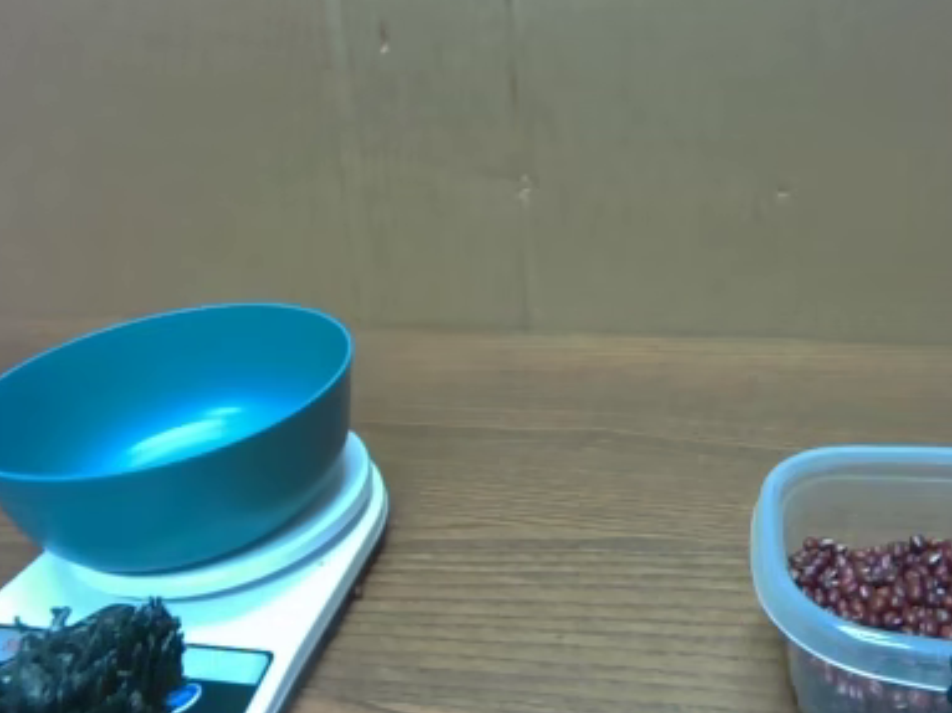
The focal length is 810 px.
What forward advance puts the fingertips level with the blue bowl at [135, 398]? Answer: 0.31 m ahead.
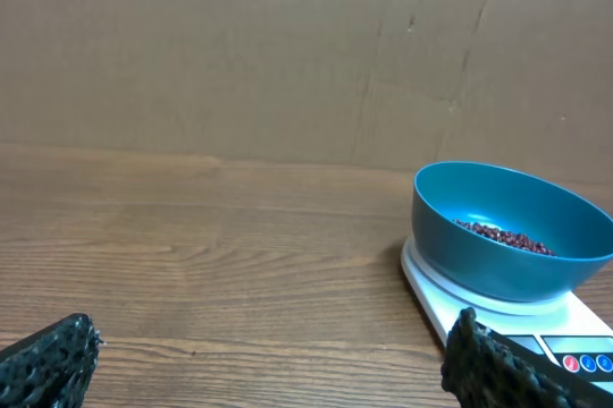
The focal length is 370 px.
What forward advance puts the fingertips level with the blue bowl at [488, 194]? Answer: 0.30 m ahead.
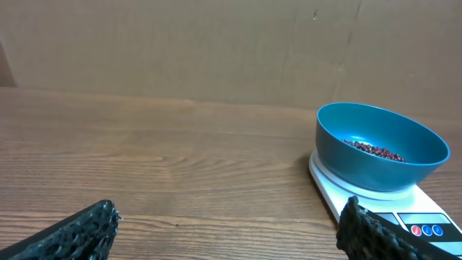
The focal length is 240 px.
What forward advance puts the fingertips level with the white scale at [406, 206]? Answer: 0.17 m ahead.
